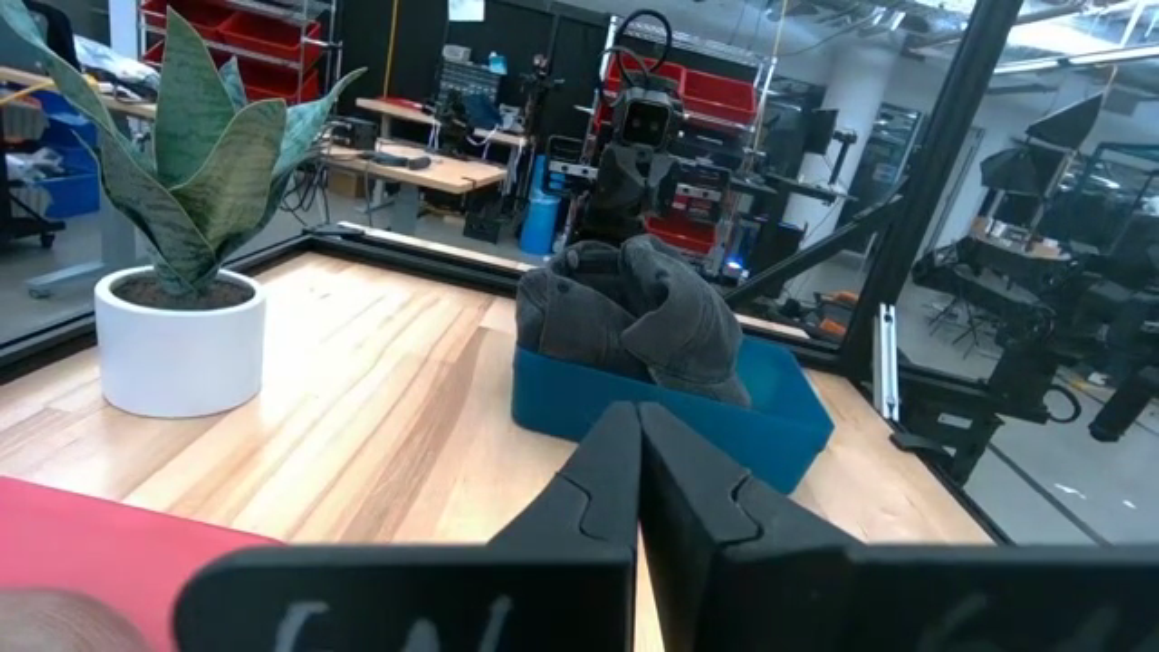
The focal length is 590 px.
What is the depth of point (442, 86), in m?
4.77
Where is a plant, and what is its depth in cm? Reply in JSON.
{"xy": [194, 191], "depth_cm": 33.8}
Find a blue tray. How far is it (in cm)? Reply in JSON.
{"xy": [774, 435], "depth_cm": 44.7}
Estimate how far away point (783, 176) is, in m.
4.13
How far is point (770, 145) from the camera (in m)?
4.41
